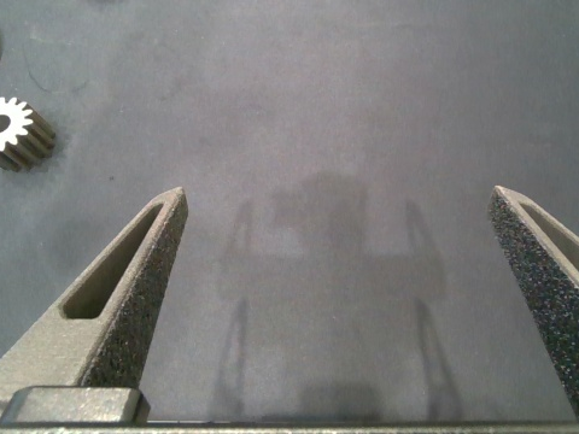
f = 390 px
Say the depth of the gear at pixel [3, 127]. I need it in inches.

10.2 inches

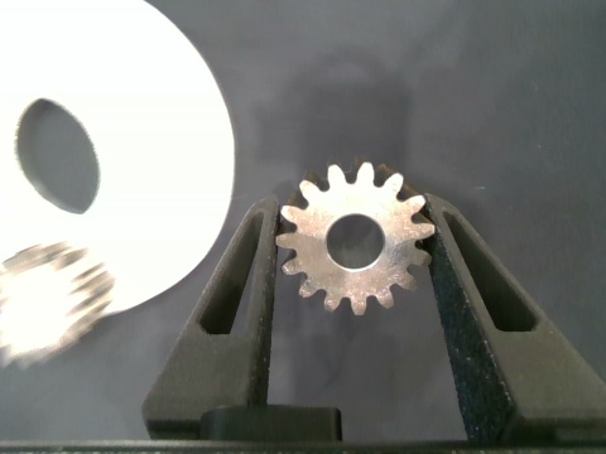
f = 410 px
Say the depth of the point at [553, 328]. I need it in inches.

2.9 inches

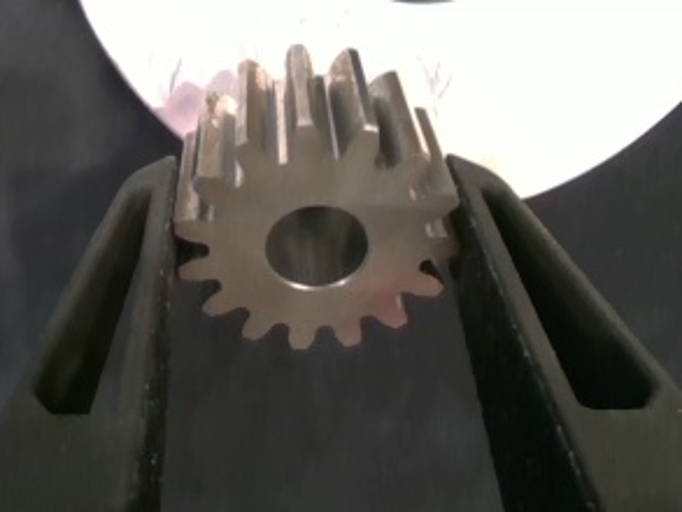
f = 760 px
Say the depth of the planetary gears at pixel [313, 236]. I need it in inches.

4.6 inches

